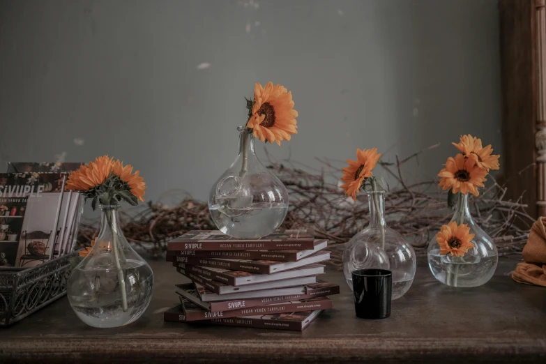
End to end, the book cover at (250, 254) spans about 0.236 m.
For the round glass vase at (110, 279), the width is 0.117 m.
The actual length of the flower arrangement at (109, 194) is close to 0.225 m.
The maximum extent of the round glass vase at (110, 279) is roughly 0.173 m.
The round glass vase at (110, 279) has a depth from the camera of 1.032 m.
